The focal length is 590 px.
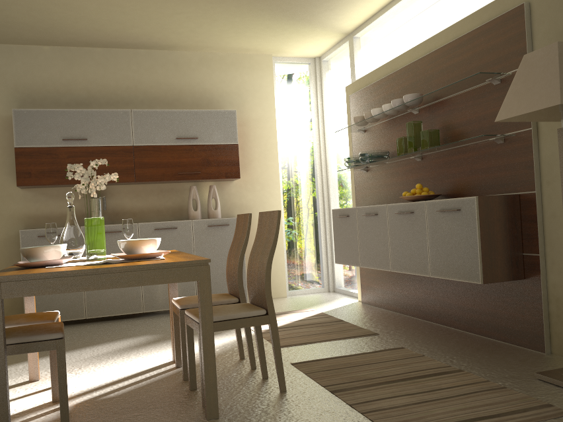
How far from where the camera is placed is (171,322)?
164 inches

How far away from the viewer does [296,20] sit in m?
6.03

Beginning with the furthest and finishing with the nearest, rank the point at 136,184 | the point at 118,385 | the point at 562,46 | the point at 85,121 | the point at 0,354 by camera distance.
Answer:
1. the point at 136,184
2. the point at 85,121
3. the point at 118,385
4. the point at 562,46
5. the point at 0,354

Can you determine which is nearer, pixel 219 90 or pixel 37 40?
pixel 37 40

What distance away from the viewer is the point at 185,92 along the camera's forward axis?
6902 millimetres

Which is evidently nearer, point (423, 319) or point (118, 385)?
point (118, 385)

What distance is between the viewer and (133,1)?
5335mm

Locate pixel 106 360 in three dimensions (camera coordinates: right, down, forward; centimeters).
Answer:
(-129, 111, 436)

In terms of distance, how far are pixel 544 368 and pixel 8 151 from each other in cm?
554

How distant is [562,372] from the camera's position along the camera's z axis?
124 inches

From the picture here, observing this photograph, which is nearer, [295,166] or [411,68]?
[411,68]

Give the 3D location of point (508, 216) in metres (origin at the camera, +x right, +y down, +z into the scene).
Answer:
(1.49, 0.04, 3.81)

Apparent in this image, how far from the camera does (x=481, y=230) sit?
3740mm

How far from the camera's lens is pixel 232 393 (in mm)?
3299

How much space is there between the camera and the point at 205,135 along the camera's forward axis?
6.61 m

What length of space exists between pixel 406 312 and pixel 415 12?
2.72 metres

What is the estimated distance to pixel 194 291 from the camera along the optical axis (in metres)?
6.52

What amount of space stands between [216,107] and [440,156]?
3.18 meters

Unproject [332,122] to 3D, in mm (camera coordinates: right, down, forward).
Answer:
(634, -1093, 7230)

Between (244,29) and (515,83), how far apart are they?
3.71 meters

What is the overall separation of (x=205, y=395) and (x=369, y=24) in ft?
14.7

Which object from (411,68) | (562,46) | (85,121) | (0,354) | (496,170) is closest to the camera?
(0,354)

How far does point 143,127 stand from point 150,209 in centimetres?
95
